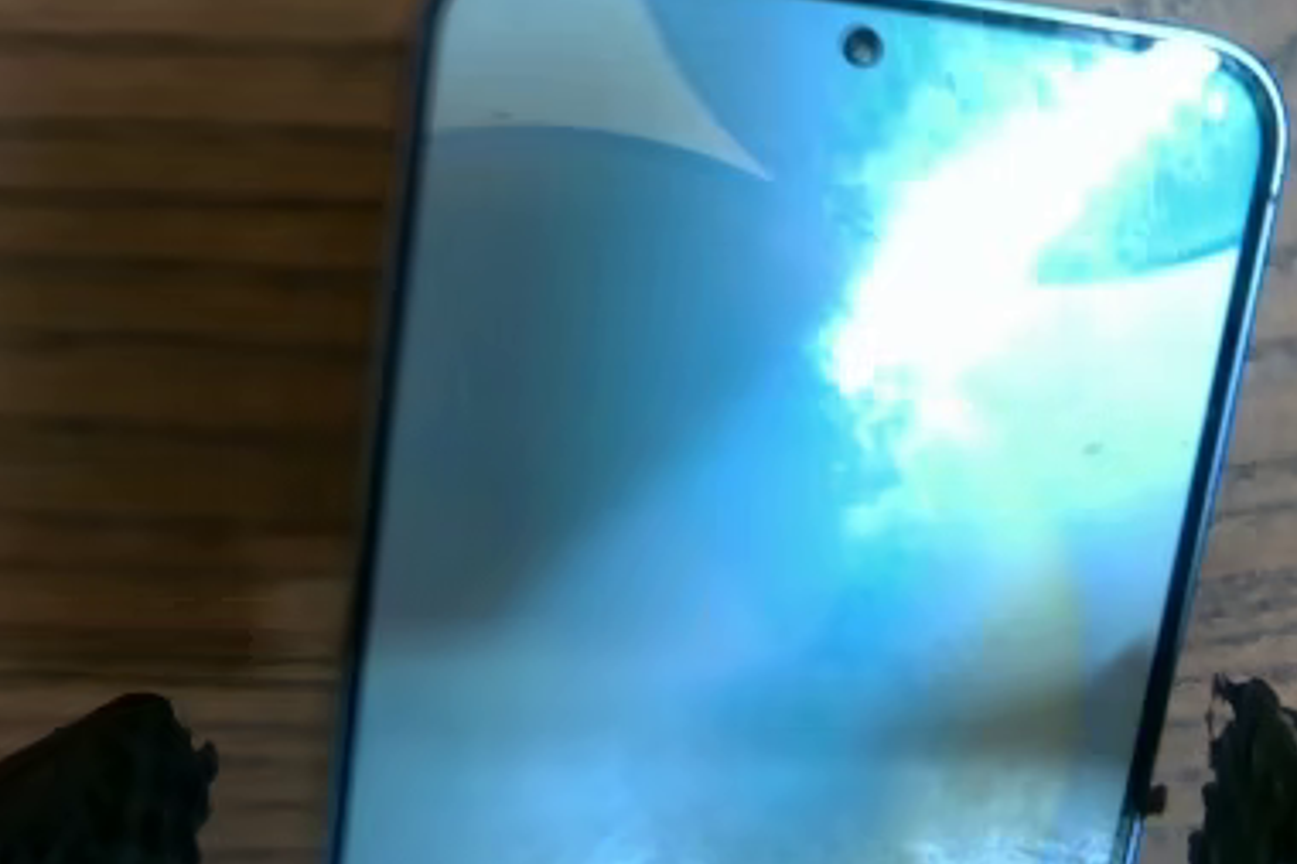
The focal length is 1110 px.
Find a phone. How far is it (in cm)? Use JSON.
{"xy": [834, 227], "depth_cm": 9.6}
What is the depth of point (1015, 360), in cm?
9.9
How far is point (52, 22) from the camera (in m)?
0.102
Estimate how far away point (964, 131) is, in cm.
9.6
